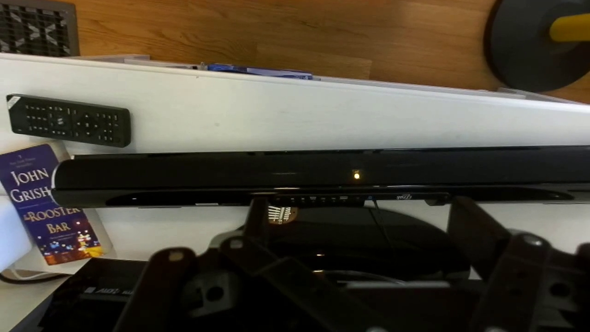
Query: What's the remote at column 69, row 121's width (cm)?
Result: 5.6 centimeters.
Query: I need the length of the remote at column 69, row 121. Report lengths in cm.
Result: 16.7 centimeters.
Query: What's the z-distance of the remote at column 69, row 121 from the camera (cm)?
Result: 47.7 centimeters.
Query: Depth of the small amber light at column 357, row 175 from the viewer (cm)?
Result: 43.0 centimeters.
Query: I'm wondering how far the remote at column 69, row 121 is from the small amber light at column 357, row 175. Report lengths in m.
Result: 0.407 meters.
